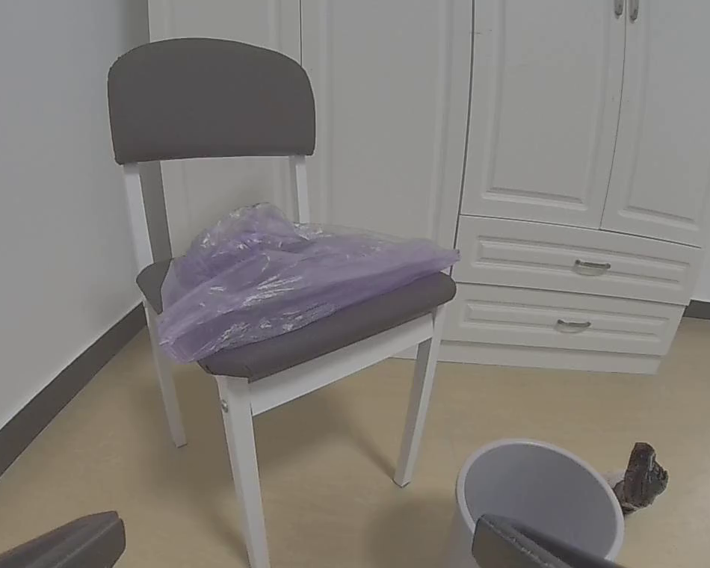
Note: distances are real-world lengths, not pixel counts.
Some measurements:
* **straight-line distance the point at (260, 36) to the point at (5, 96):** 603 millimeters
* **distance from camera to the point at (572, 232):** 982 millimeters
* **the point at (377, 321) depth (from camera):** 450 millimeters
